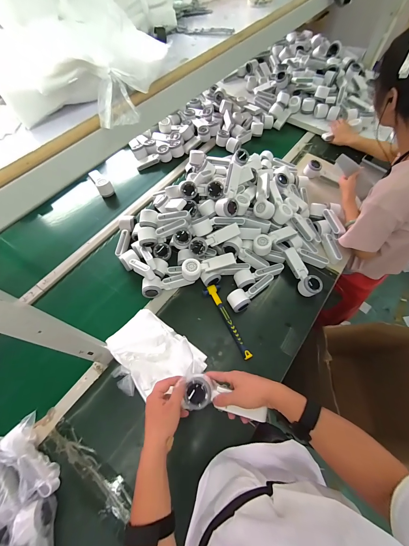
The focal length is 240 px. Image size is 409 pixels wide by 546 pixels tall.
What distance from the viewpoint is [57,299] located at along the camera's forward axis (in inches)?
31.12

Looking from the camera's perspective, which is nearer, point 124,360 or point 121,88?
point 121,88

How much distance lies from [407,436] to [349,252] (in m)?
0.852

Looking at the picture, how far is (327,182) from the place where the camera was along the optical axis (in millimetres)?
974

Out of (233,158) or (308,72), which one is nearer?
(233,158)

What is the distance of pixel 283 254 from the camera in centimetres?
78.4

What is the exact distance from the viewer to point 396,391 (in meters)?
1.056

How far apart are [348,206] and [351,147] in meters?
0.373

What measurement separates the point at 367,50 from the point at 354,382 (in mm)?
1778

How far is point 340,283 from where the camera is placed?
3.807ft

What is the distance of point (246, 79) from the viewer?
4.104ft

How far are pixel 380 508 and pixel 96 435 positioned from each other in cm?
57.6

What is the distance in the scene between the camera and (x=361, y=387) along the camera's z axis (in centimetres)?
122.2

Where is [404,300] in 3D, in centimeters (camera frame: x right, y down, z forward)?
(133.8, 17.9, 158.2)

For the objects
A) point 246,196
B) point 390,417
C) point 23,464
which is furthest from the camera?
point 390,417

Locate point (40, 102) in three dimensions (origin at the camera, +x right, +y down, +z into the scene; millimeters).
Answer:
(-196, -205, 281)

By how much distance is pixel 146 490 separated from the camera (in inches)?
14.92

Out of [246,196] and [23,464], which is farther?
[246,196]

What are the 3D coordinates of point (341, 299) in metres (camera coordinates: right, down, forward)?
(0.672, 0.125, 1.160)

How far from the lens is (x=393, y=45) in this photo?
548 mm

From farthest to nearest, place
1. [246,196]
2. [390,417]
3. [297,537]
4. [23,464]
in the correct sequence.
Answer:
[390,417] > [246,196] > [23,464] > [297,537]

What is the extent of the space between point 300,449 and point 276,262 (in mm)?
493

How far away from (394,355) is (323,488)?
3.035ft
